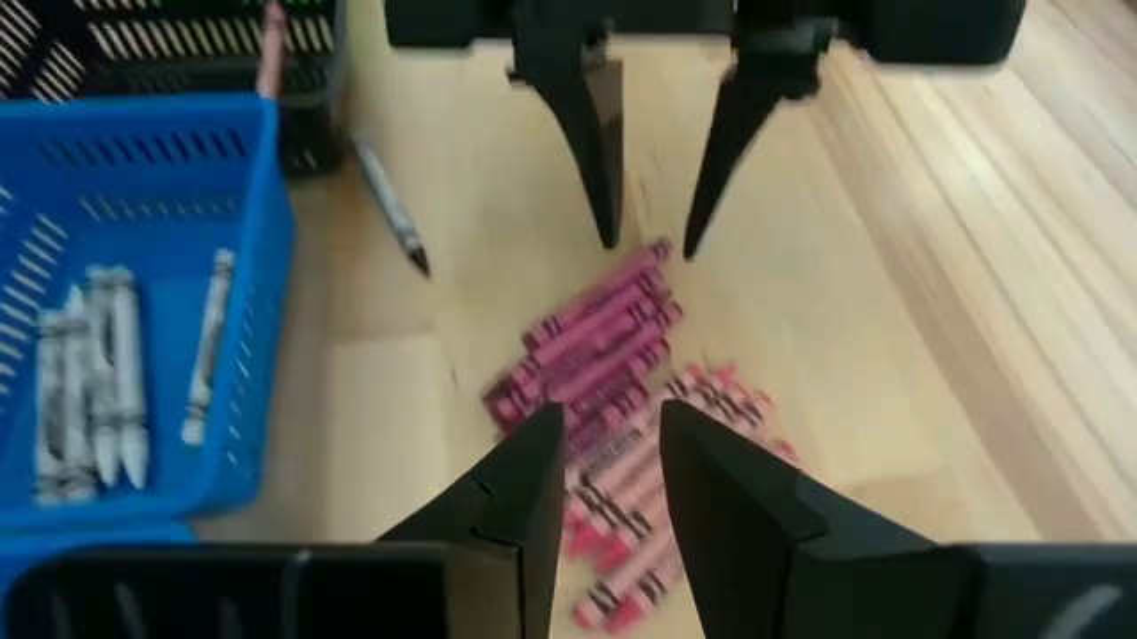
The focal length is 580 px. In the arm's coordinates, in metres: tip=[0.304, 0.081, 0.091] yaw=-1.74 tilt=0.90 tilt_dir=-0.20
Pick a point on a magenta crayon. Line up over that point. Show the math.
Magenta crayon: at (665, 574)
Going straight down, the gripper lands at: (585, 526)
Offset right in the image ≈ 0.026 m
Offset up in the image ≈ -0.015 m
Image right, in the arm's axes = (cos(yaw), sin(yaw)) = (cos(-1.74), sin(-1.74)) = (-0.168, -0.986)
Image up, in the arm's axes = (-sin(yaw), cos(yaw)) = (0.986, -0.168)
Move = offset right * image right + offset up * image up = 0.026 * (-0.168, -0.986) + (-0.015) * (0.986, -0.168) = (-0.019, -0.023) m
New position = tip + move = (0.304, 0.081) + (-0.019, -0.023) = (0.285, 0.058) m
Length of the move = sqrt((-0.019)^2 + (-0.023)^2) = 0.030 m
Lined up before moving (within 0.02 m)? 0.030 >= 0.02, so no
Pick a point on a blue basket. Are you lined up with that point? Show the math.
Blue basket: at (144, 183)
Going straight down, the gripper lands at: (585, 526)
Offset right in the image ≈ -0.179 m
Offset up in the image ≈ 0.128 m
Image right, in the arm's axes = (cos(yaw), sin(yaw)) = (cos(-1.74), sin(-1.74)) = (-0.168, -0.986)
Image up, in the arm's axes = (-sin(yaw), cos(yaw)) = (0.986, -0.168)
Move = offset right * image right + offset up * image up = -0.179 * (-0.168, -0.986) + 0.128 * (0.986, -0.168) = (0.156, 0.155) m
New position = tip + move = (0.304, 0.081) + (0.156, 0.155) = (0.460, 0.236) m
Length of the move = sqrt(0.156^2 + 0.155^2) = 0.220 m
Lined up (within 0.02 m)? 0.220 >= 0.02, so no
